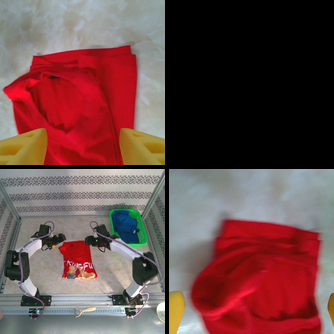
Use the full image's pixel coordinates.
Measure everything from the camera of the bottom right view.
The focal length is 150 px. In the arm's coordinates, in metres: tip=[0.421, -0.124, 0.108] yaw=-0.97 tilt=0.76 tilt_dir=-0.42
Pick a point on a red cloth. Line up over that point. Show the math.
Red cloth: pixel (265, 294)
Spot straight below the gripper: (217, 277)
Offset right in the picture: about 0.081 m
Offset up in the picture: about -0.043 m
Picture right, in the arm's axes = (cos(yaw), sin(yaw)) = (cos(-0.97), sin(-0.97)) = (0.565, -0.825)
Picture up, in the arm's axes = (-sin(yaw), cos(yaw)) = (0.825, 0.565)
Move = offset right * picture right + offset up * picture up = 0.081 * (0.565, -0.825) + (-0.043) * (0.825, 0.565) = (0.010, -0.091) m
Goal = tip + move = (0.421, -0.124) + (0.010, -0.091) = (0.431, -0.215) m
Length of the move = sqrt(0.010^2 + (-0.091)^2) = 0.092 m
Lined up to begin with (within 0.02 m)? 0.092 >= 0.02, so no
